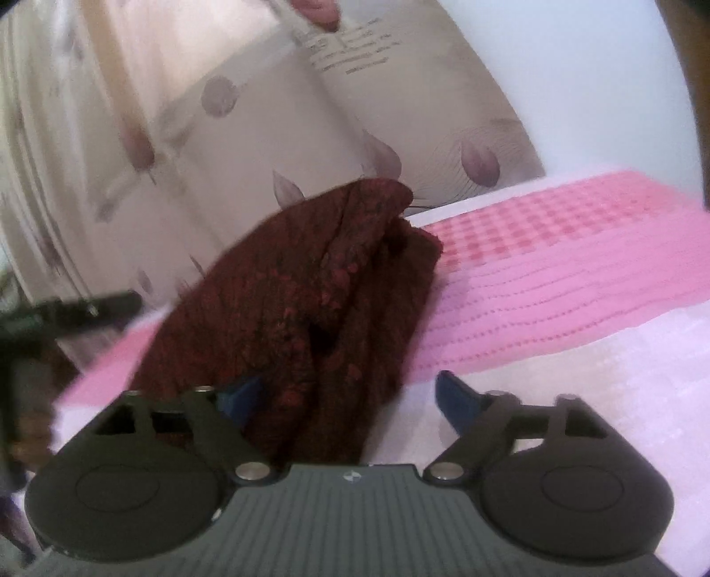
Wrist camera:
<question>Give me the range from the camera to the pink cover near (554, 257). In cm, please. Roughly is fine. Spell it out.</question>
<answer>twenty-four centimetres</answer>
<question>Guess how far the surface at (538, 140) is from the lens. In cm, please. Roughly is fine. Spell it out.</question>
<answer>thirty-nine centimetres</answer>
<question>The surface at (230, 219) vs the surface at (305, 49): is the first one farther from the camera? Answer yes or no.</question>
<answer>yes</answer>
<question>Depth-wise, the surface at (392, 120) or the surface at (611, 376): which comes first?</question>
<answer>the surface at (611, 376)</answer>
